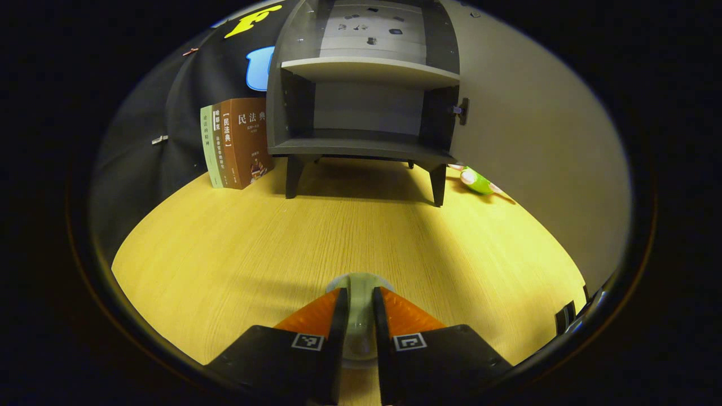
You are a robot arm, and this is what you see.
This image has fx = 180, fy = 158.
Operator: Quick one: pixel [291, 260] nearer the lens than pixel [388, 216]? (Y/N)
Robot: Y.
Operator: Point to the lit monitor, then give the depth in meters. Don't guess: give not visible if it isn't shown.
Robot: not visible
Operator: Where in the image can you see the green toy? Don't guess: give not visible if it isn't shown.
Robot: [476, 181]
